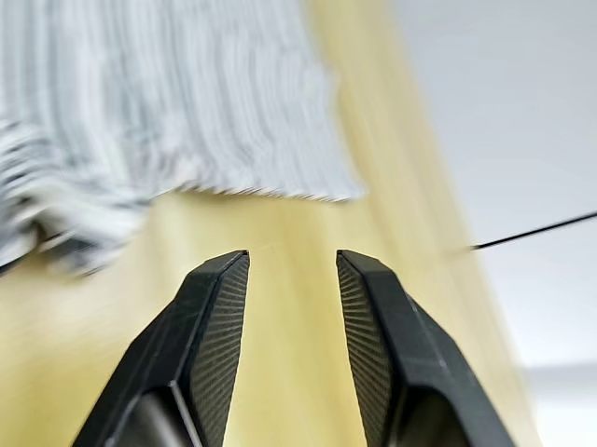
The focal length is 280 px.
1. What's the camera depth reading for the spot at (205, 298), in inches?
2.6
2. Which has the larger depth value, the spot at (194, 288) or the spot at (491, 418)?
spot at (194, 288)
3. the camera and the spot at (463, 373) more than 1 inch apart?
yes
